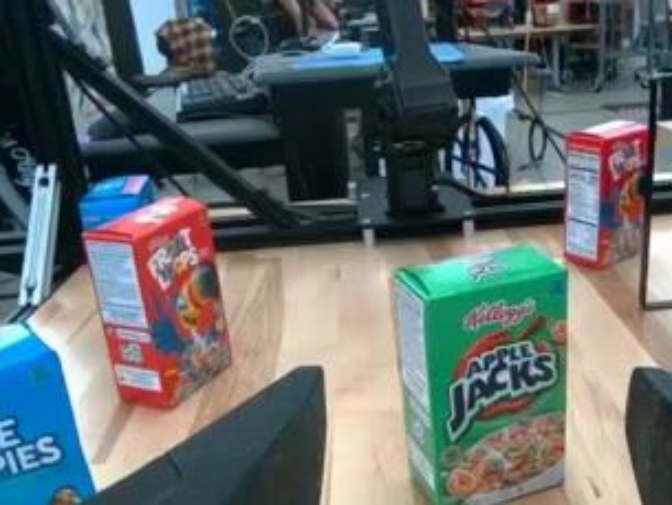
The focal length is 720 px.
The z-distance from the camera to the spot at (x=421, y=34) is 72.7 centimeters.
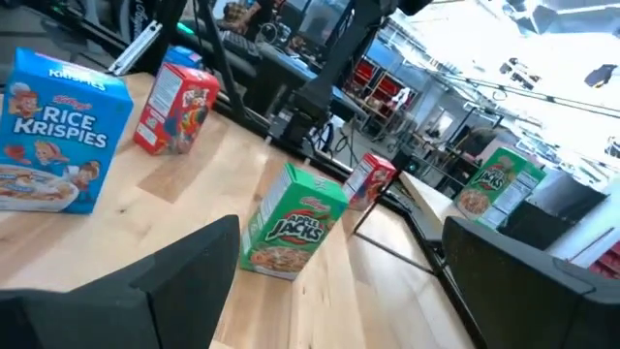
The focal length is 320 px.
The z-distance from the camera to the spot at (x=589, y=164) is 379.5 centimeters.
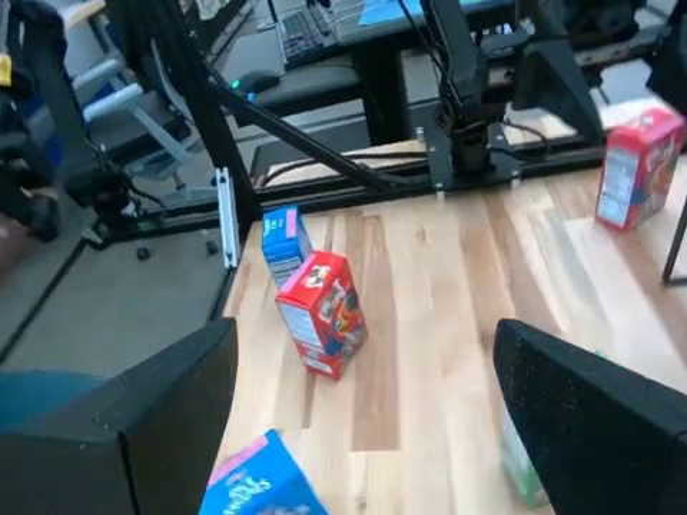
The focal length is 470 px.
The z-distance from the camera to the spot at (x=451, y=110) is 64.4 centimeters.
